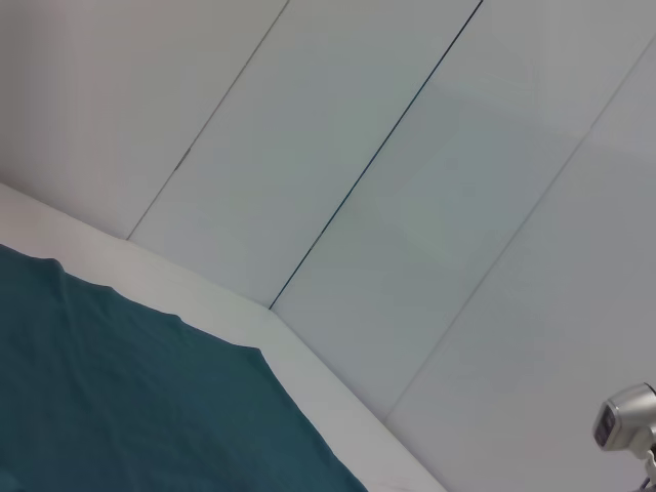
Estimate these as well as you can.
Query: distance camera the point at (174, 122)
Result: Maybe 105.0 cm.
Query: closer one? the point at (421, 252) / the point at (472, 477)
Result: The closer one is the point at (472, 477).
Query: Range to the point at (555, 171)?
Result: Maybe 106.7 cm.
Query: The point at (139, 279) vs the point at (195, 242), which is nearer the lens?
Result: It's the point at (139, 279).
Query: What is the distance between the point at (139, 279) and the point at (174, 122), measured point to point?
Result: About 28.4 cm.
